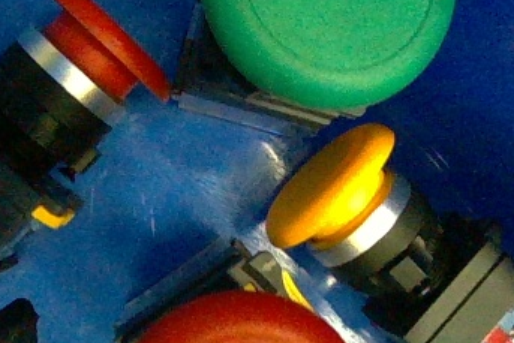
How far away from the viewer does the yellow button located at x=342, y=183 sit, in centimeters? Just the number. 12.6
